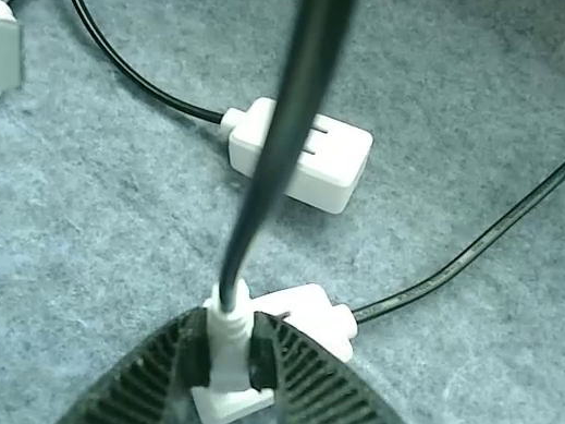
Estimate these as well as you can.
the white two-prong plug at (231, 347) compared to the white outlet socket at (310, 312), nearer ... The white two-prong plug.
the spot at pixel (115, 225) depth value ... 0.18 m.
depth of the spot at pixel (41, 144) ... 0.18 m.
sensor-to-spot at pixel (193, 218) distance ... 0.18 m.
sensor-to-spot at pixel (228, 233) distance ... 0.18 m.
the spot at pixel (342, 193) vs the spot at pixel (458, 126) farther ... The spot at pixel (458, 126).
depth to the spot at pixel (538, 0) ... 0.29 m.
